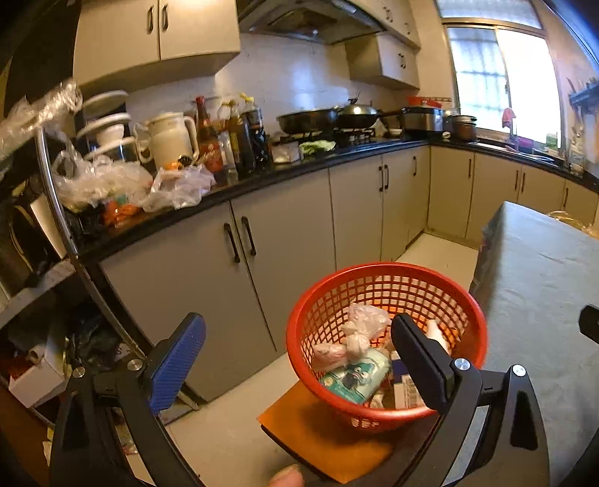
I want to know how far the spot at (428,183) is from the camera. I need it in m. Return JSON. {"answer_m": 1.526}
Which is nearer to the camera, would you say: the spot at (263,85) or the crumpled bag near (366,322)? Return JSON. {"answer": "crumpled bag near (366,322)"}
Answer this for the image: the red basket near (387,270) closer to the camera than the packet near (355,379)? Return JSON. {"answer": false}
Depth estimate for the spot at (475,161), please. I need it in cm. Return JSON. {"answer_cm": 117.8}
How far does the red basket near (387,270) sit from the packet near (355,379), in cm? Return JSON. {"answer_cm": 14.5}
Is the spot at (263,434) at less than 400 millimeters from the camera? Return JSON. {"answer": false}
